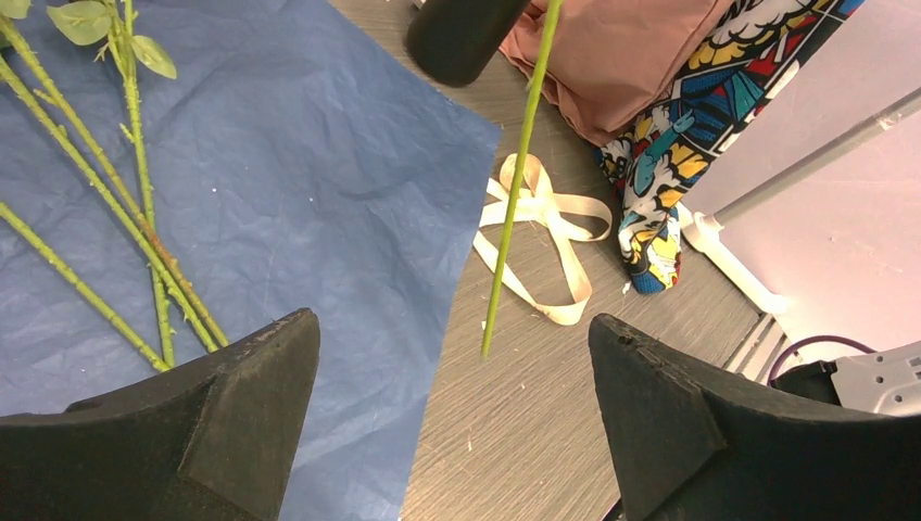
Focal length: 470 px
For the blue paper at pixel (320, 162) to come early in a sideways sweep across the picture, which side should the sweep start on, left or right?
A: left
B: right
A
To get the blue paper at pixel (320, 162) out of the picture by the longest sideways route, do I slide it right or left?
A: right
B: left
A
